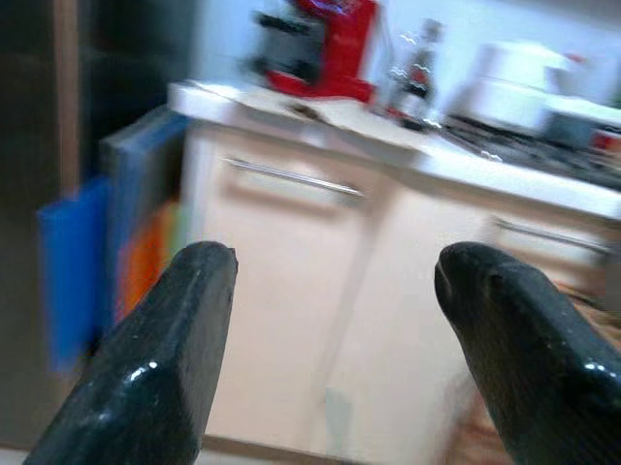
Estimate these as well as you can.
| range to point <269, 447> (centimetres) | 88 |
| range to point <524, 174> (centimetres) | 61 |
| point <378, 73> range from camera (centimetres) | 98 |
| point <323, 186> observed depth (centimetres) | 63 |
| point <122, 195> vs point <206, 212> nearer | point <122, 195> |
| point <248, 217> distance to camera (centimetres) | 66 |
